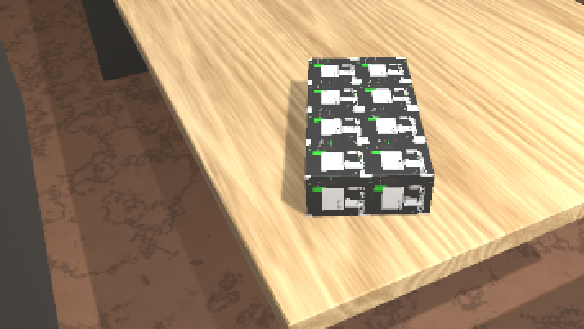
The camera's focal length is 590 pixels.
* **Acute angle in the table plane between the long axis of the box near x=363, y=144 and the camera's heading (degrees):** 4
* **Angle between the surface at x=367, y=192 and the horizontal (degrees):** 90
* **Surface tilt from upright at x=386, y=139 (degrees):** 90
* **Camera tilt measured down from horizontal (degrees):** 39
